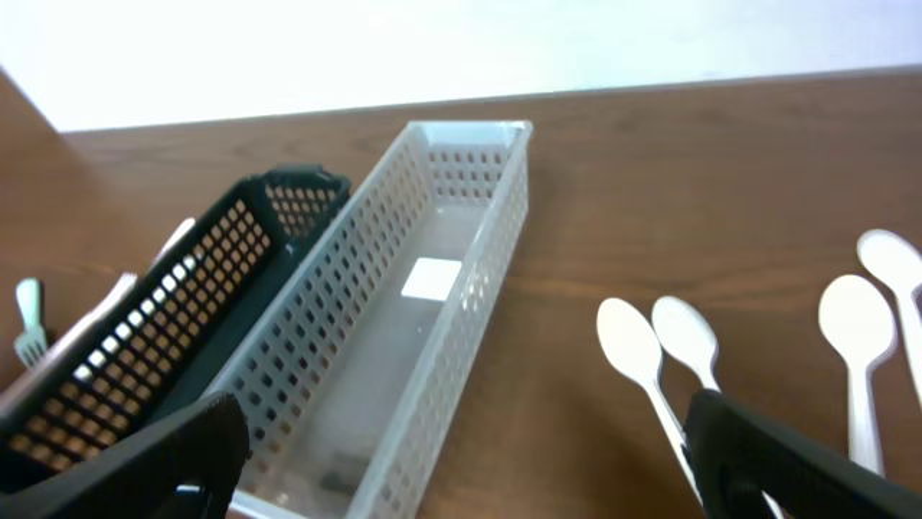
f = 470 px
Tell me how long the white spoon at (x=686, y=336) is, end to end. Answer in cm. Just the number.

5.8

